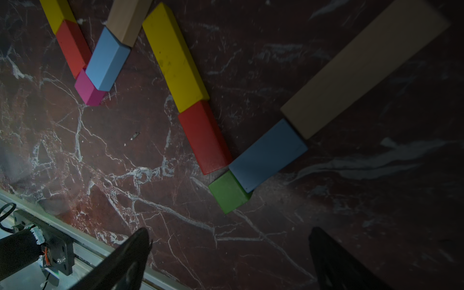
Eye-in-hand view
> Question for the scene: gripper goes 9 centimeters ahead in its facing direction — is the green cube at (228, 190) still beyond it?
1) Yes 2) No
2)
